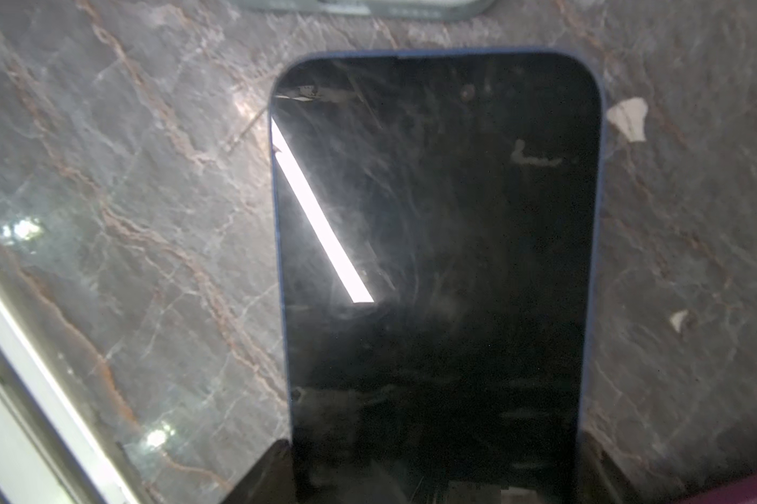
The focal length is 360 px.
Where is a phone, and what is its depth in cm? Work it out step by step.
Location: (417, 493)
Endpoints: (284, 322), (587, 317)
Span in pixels = √((587 − 284)² + (322 − 317)²) = 303 px
Real span ≈ 7.1 cm
Distance = focal length × real span / span in pixels = 360 × 7.1 / 303 = 8.4 cm
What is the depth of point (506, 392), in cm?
8.7
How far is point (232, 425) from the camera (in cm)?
10.7
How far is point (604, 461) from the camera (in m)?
0.084
